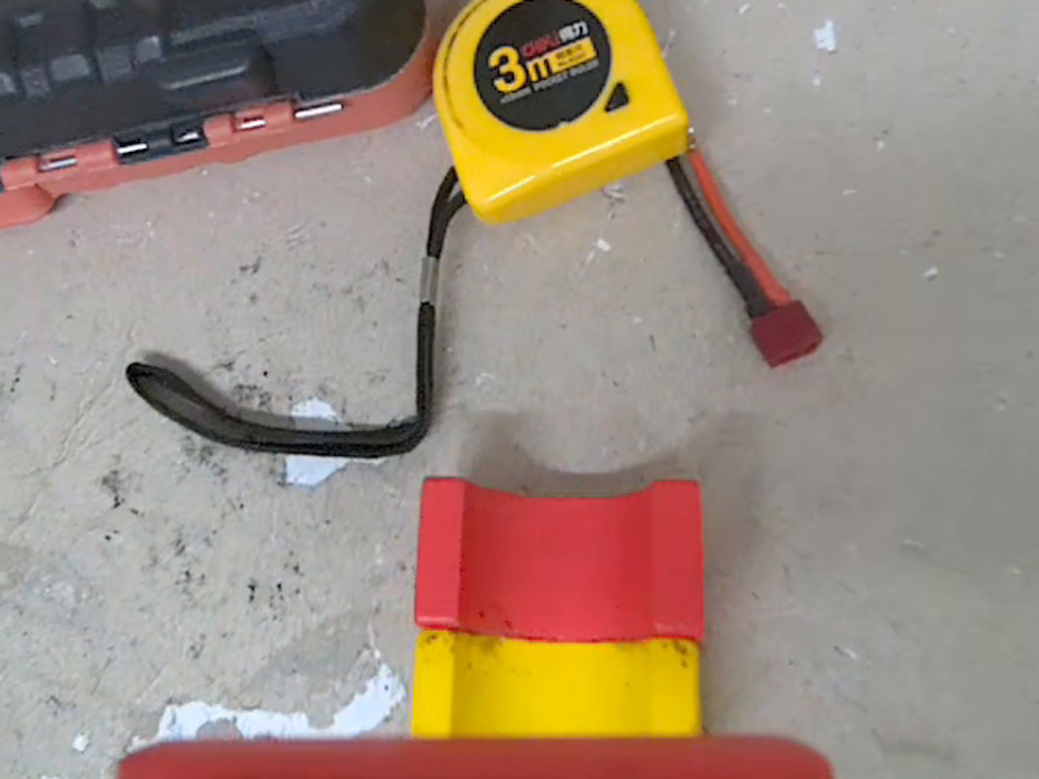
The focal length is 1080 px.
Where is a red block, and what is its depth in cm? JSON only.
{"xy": [530, 565], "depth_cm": 24.0}
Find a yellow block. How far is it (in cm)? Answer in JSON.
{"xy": [498, 685], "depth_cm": 23.0}
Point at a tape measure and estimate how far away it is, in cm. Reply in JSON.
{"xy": [562, 114], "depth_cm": 26.4}
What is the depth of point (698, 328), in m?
0.265
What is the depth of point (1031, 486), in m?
0.237
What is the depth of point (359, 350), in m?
0.283
